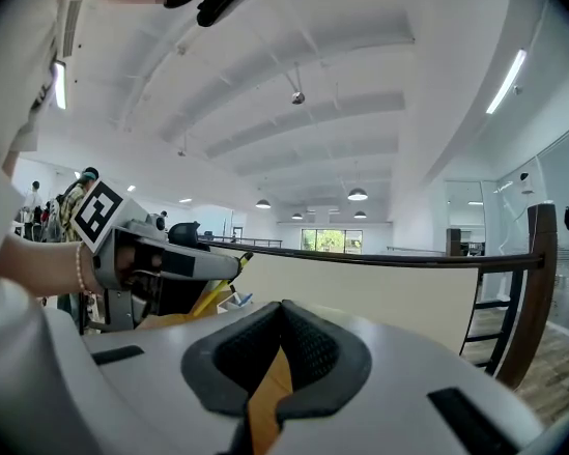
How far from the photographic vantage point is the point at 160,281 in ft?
0.479

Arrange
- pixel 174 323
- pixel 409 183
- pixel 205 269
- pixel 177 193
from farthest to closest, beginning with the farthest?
pixel 177 193, pixel 409 183, pixel 174 323, pixel 205 269

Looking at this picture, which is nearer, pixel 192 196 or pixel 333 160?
pixel 333 160

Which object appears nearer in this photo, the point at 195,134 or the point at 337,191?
the point at 195,134

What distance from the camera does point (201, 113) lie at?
269.5 cm

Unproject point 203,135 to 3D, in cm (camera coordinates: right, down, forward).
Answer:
(-219.3, -248.9, 357.4)

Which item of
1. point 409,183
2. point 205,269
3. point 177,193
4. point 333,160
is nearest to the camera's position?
point 205,269

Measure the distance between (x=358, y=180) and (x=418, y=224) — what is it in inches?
113.02

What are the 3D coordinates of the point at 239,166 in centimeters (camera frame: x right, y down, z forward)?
(-155.2, -212.4, 510.6)

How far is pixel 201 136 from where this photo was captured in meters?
3.595

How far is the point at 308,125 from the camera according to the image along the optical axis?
10.529 feet

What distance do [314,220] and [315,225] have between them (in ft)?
0.902

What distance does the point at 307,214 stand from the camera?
21.587 ft

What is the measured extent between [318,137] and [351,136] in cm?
83.0

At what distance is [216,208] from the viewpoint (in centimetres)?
566.1

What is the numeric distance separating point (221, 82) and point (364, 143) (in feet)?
11.636

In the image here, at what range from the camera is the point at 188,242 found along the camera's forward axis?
1.016 m

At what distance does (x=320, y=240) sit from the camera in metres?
6.224

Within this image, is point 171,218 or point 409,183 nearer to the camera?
point 409,183

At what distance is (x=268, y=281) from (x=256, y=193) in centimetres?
599.9

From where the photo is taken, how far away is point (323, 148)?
155.44 inches

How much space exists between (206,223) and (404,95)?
6.684 metres

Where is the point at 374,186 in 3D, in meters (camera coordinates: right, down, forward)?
(3.438, -1.561, 5.371)
